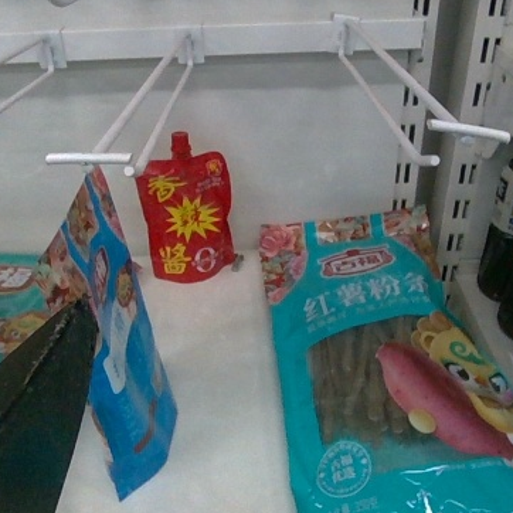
I want to know how far the teal noodle packet at pixel x=404, y=380 is from the camera.
1) 28.6 centimeters
2) 45.1 centimeters
2) 45.1 centimeters

wrist camera vertical offset from the gripper's centerline to the teal noodle packet at pixel x=404, y=380
1) down 28.6 centimeters
2) up 28.6 centimeters
1) down 28.6 centimeters

If the gripper were to line up with the teal noodle packet at pixel x=404, y=380, would it shift left or right?
1) right
2) left
1) right

